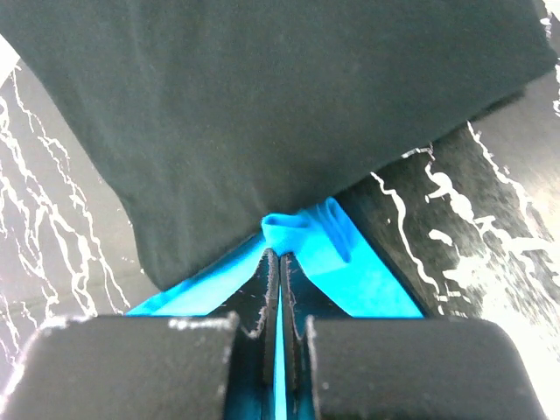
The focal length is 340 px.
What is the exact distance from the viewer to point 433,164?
0.18 m

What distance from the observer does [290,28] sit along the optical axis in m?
0.15

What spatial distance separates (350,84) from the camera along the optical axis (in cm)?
14.7

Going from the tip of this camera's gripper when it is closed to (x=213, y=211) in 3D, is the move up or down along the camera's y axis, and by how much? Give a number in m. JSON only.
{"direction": "up", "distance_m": 0.021}

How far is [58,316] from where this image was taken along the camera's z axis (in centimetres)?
32.8

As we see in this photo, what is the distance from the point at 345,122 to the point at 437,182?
0.07m

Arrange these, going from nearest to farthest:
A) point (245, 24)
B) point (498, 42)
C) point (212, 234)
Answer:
1. point (498, 42)
2. point (245, 24)
3. point (212, 234)

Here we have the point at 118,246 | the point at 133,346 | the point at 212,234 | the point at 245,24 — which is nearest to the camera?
the point at 133,346

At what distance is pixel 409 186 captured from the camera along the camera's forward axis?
7.47 inches

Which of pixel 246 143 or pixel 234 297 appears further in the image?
pixel 246 143

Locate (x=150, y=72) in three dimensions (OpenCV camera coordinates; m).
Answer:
(-0.072, -0.076, 0.183)

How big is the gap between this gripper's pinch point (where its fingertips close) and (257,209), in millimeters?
33

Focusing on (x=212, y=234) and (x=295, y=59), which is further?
(x=212, y=234)

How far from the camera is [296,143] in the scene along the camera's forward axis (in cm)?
15.7

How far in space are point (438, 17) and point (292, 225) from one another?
0.11 meters

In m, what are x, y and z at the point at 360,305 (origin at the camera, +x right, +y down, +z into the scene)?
(0.045, 0.054, 0.201)

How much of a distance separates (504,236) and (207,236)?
0.514 ft

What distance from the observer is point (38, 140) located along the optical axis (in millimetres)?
315

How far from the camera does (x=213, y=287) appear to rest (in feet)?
0.80

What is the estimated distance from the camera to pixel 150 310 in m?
0.27

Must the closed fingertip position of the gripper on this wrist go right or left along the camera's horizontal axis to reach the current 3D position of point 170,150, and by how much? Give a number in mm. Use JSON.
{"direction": "left", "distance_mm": 61}

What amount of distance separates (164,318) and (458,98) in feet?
0.49

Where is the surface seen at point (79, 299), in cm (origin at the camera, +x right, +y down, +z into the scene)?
(-18.9, 7.9, 31.4)

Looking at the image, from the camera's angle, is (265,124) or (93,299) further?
(93,299)

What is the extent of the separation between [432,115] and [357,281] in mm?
101

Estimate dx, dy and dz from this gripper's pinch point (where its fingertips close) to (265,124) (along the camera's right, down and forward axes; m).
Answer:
(-0.007, -0.061, 0.010)

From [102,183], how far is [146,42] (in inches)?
5.86
